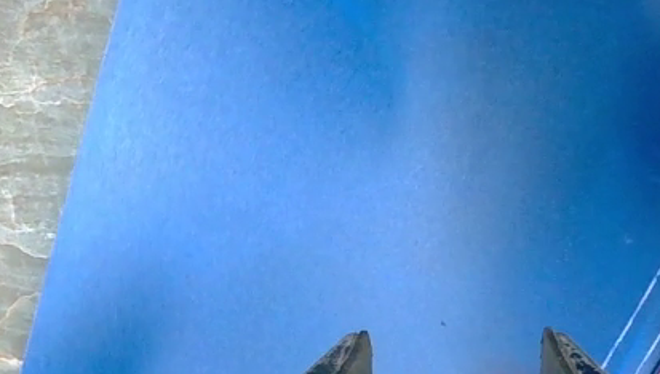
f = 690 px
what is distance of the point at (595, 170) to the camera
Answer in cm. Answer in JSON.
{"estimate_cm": 27.9}

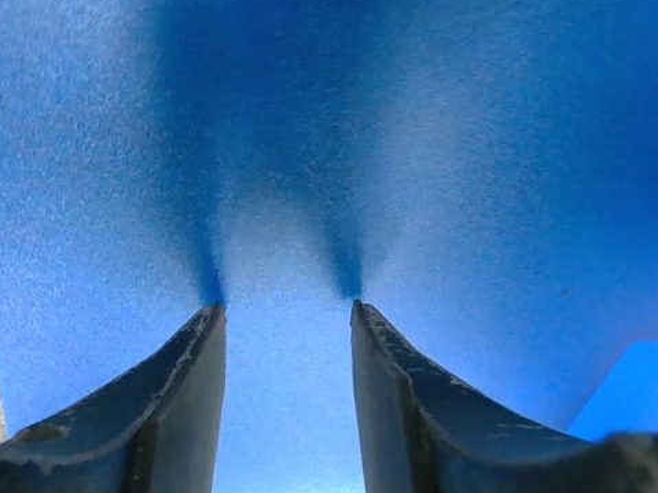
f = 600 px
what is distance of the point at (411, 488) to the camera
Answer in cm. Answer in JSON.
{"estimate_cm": 7.4}

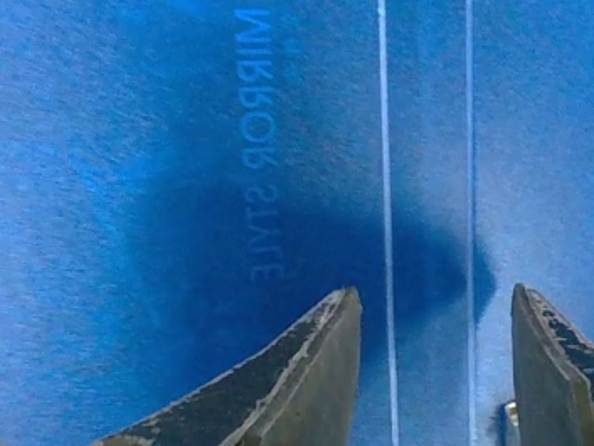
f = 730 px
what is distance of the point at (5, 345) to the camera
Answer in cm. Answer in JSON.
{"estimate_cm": 15.9}

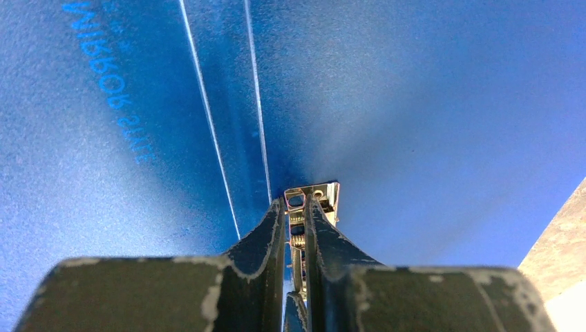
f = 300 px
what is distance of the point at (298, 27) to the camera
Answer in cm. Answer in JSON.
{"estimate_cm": 9.4}

